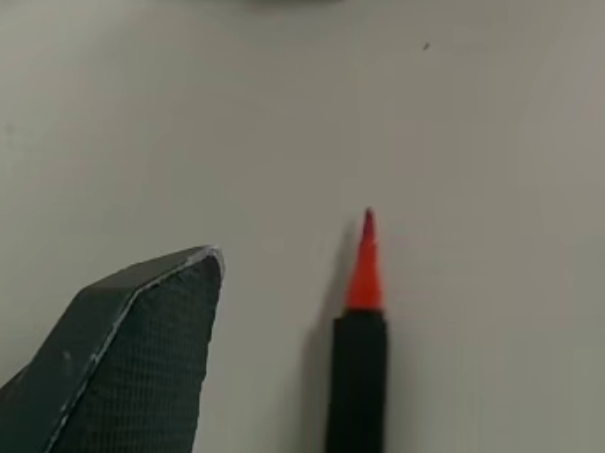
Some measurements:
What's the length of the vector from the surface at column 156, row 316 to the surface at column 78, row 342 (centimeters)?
1.2 centimeters.
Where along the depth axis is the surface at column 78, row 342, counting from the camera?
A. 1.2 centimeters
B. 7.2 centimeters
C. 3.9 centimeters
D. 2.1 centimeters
B
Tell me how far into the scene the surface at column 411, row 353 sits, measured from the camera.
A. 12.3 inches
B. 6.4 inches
B
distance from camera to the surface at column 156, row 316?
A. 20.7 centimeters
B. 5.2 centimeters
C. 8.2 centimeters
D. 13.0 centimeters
C
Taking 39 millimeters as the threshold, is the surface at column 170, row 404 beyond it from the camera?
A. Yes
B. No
A
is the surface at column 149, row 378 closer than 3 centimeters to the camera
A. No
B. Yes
A
